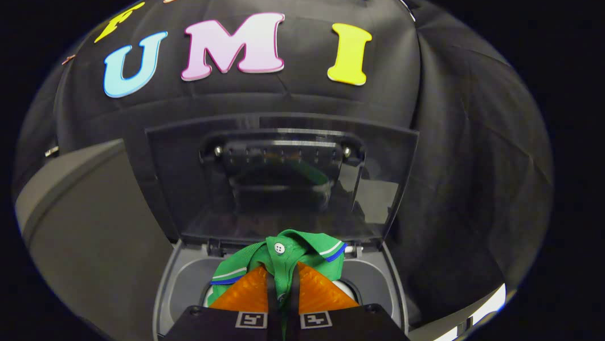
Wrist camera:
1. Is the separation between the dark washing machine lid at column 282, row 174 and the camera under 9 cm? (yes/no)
no
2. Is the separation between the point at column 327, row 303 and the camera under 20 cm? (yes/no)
yes
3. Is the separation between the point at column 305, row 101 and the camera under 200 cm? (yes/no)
yes
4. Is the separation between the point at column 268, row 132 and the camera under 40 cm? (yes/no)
yes
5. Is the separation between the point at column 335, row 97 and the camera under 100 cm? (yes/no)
yes
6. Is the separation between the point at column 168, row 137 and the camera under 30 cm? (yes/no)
yes
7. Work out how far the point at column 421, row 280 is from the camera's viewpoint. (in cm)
59.0
